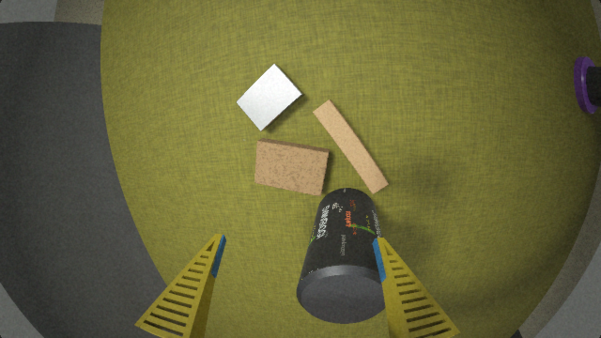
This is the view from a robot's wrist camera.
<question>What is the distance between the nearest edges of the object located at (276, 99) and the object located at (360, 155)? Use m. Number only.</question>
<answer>0.02</answer>
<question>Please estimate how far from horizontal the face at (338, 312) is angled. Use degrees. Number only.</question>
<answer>0</answer>
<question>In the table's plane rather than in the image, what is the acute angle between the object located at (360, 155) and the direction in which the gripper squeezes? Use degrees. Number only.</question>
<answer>50</answer>
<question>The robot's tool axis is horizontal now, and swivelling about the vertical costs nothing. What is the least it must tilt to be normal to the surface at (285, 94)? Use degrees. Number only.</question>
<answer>90</answer>
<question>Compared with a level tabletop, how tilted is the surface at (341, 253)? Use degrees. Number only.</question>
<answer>90</answer>
